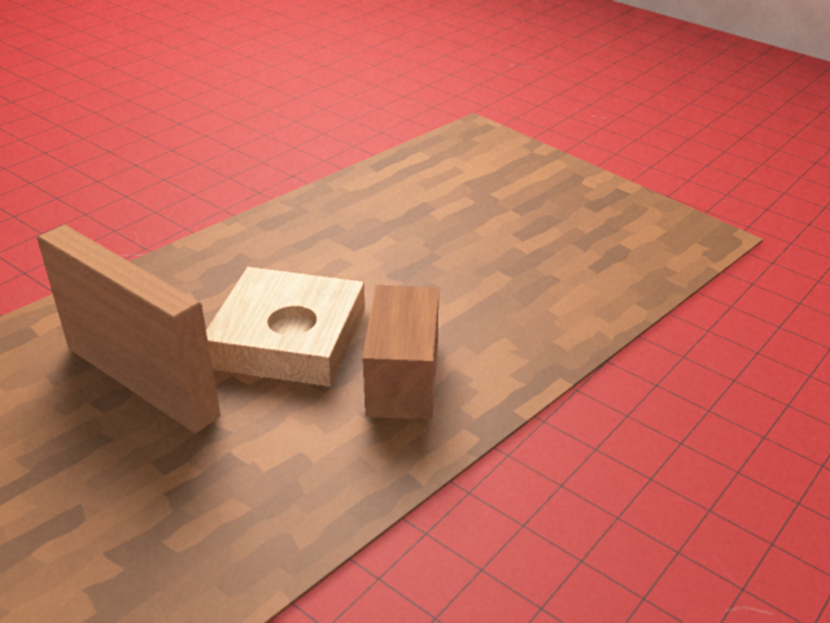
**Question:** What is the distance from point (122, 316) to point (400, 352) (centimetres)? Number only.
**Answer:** 12.5

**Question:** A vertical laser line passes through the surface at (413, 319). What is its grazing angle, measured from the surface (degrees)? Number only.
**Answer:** 90

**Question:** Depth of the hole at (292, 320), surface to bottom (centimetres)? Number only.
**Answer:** 0.7

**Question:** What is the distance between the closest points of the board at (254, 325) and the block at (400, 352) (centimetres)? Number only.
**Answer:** 1.4

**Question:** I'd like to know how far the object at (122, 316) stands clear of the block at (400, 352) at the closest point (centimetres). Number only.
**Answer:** 6.7

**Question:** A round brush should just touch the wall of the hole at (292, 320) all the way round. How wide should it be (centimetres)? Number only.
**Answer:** 2.5

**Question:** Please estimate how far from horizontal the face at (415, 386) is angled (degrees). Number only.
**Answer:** 90

